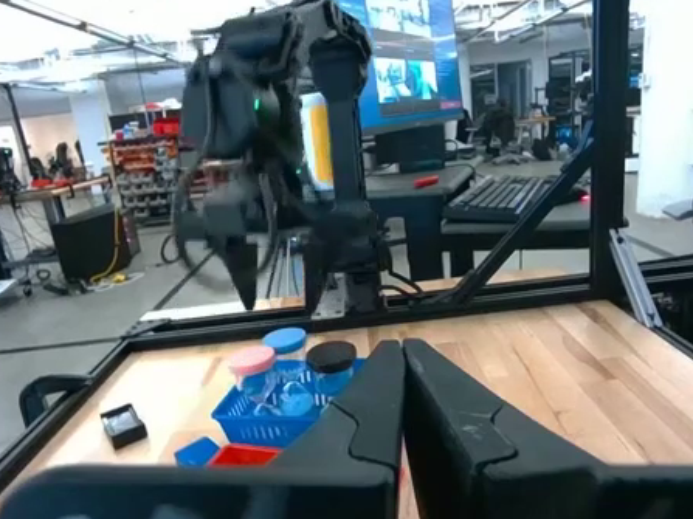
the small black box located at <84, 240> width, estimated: 647 mm
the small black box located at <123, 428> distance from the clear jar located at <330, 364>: 262 mm
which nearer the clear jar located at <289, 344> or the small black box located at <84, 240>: the clear jar
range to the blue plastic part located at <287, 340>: 490 mm
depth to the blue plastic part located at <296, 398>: 454 mm
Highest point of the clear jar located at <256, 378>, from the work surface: 101 mm
